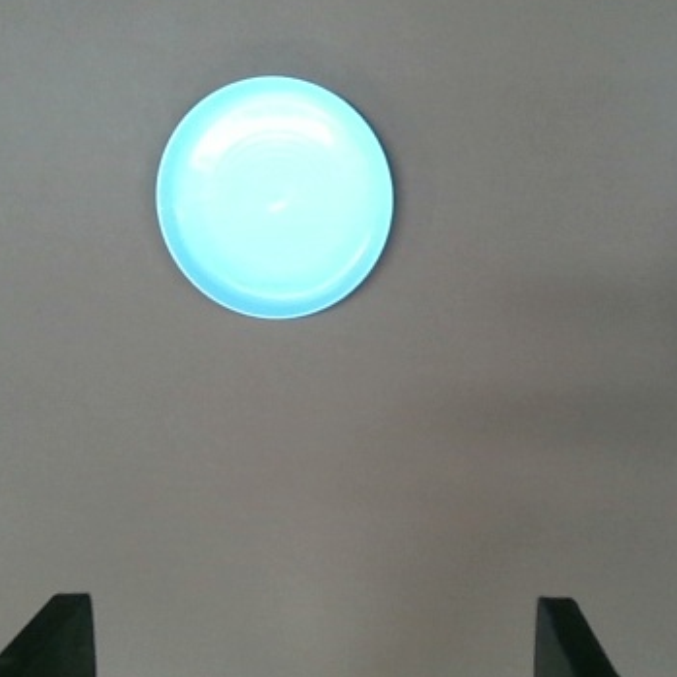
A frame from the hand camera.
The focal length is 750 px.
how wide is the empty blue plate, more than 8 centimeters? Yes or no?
yes
